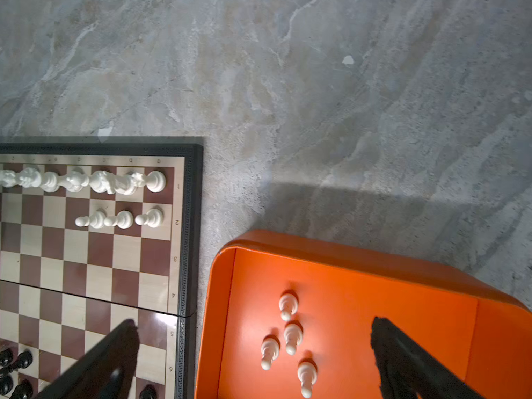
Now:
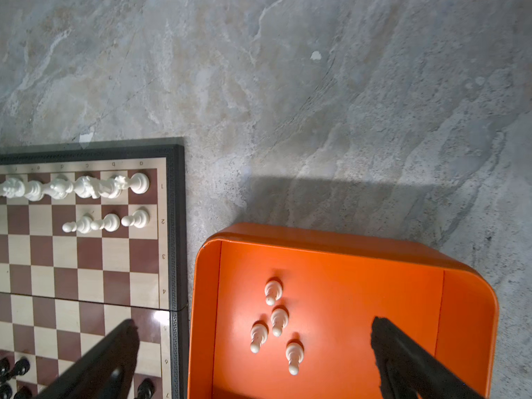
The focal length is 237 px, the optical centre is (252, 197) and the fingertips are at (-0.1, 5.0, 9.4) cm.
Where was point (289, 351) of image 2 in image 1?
[302, 371]
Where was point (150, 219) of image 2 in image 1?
[164, 219]
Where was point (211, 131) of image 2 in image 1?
[232, 132]
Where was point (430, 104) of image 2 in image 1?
[471, 118]
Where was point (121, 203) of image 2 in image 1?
[136, 201]
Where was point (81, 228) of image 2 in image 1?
[94, 223]
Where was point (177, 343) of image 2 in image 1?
[184, 351]
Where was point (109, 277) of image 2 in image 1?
[119, 275]
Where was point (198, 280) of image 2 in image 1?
[211, 287]
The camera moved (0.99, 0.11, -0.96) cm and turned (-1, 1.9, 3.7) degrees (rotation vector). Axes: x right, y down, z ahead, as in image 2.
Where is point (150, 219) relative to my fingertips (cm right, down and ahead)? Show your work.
Match in image 1: (164, 219)
Lens distortion: small
With the camera's turn undone = (164, 219) rotated by (1, -1.9, -3.7) degrees = (157, 221)
Shift in x = 157 - 150 = 7 px, too small to triangulate
Depth by eye: about 22.3 cm
Right of the camera: about -9.6 cm
Down from the camera: about 1.9 cm
Offset = (right, down, depth) - fingertips = (-9.6, 1.9, 22.3) - (-0.1, 5.0, 9.4) = (-9.5, -3.1, 12.9) cm
Would closing now pinch that exact spot? no
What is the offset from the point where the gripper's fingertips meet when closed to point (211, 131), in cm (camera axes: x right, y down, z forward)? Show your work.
Match in image 1: (232, 132)
Lens distortion: small
With the camera's turn undone = (232, 132) rotated by (1, -1.9, -3.7) degrees = (220, 129)
Shift in x = 220 - 211 = 9 px, too small to triangulate
Depth by eye: about 22.3 cm
Right of the camera: about -3.9 cm
Down from the camera: about -5.8 cm
Offset = (right, down, depth) - fingertips = (-3.9, -5.8, 22.3) - (-0.1, 5.0, 9.4) = (-3.8, -10.8, 12.9) cm
Would closing now pinch that exact spot? no
